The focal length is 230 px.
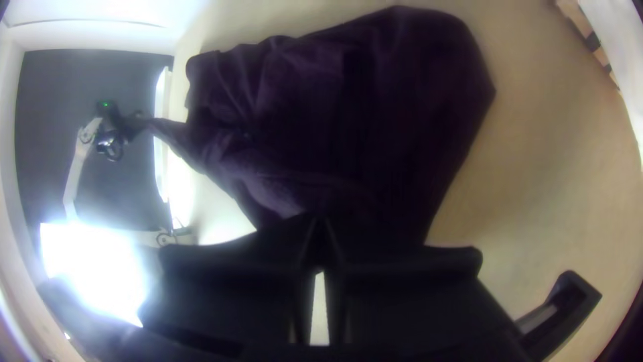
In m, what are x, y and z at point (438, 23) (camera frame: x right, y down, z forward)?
(0.089, -0.100, 0.139)

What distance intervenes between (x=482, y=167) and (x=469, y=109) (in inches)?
1.85

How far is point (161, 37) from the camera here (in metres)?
1.057

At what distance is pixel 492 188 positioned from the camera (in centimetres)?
14.1

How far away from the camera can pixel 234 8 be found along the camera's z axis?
38.4cm

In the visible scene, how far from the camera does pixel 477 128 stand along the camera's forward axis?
5.52 inches

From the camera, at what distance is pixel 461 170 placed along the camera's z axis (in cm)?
15.1

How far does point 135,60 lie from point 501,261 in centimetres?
209.0

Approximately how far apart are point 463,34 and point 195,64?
20.12 inches

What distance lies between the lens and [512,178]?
131mm

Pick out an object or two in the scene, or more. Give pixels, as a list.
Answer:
- cloth (349, 113)

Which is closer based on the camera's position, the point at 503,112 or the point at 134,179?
the point at 503,112

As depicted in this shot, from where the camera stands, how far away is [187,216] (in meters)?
0.597

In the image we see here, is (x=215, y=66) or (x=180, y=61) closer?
(x=215, y=66)

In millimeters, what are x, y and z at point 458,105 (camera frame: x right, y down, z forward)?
(96, -34, 140)

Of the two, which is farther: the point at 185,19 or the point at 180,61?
the point at 185,19

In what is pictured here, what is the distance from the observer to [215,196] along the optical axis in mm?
436

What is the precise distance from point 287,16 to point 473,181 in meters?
0.299
